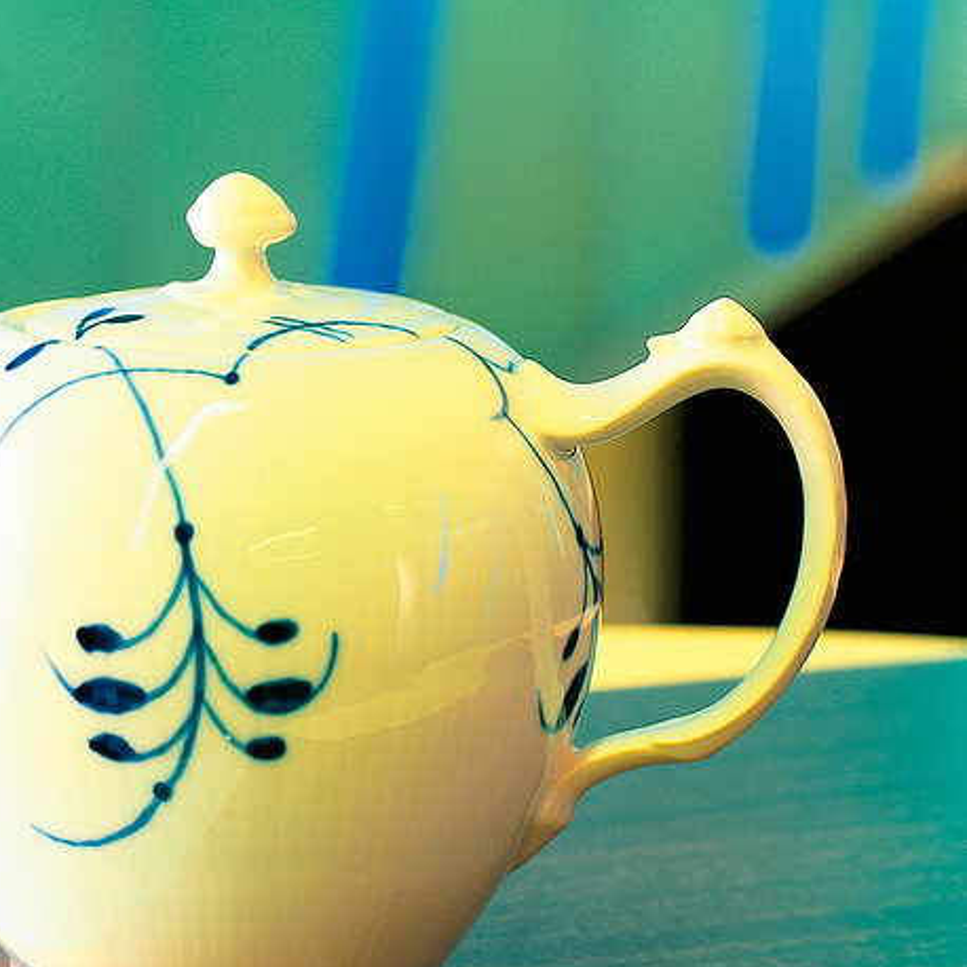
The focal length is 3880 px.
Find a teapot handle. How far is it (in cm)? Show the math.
Pixel: (818, 560)
Edge pixels: (672, 761), (725, 300)
Apparent span = √((725 − 672)² + (761 − 300)²) = 464 px
Physical span ≈ 8.9 cm
Distance = focal length × physical span / apparent span = 3880 × 8.9 / 464 = 74.4 cm
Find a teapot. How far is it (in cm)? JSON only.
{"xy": [233, 611], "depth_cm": 71.0}
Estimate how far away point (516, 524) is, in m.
0.727
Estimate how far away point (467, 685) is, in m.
0.719
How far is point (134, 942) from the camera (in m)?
0.731
